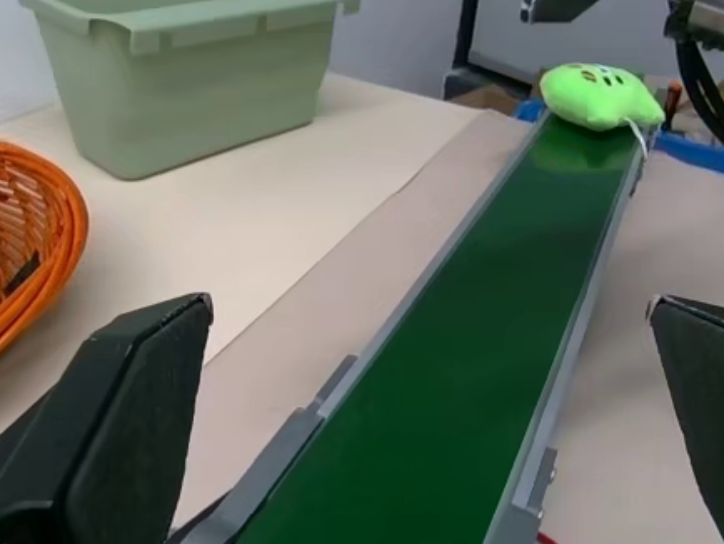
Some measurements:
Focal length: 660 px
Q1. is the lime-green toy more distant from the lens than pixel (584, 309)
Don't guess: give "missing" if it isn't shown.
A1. Yes

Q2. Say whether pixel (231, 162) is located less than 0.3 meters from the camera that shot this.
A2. No

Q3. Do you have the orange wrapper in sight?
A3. No

